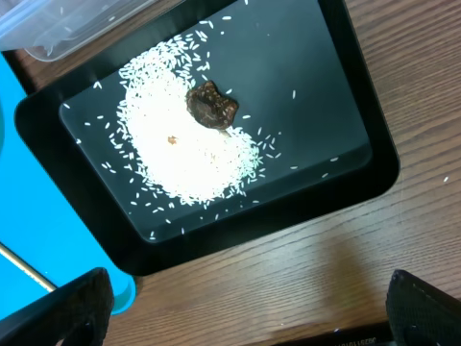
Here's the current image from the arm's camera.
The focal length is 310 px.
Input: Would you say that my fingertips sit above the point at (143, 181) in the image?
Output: no
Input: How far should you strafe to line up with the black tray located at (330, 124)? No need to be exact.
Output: right 69 mm
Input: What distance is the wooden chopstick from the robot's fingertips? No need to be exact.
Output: 384 mm
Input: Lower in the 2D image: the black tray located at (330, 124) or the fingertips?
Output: the fingertips
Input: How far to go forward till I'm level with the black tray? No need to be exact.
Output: 186 mm
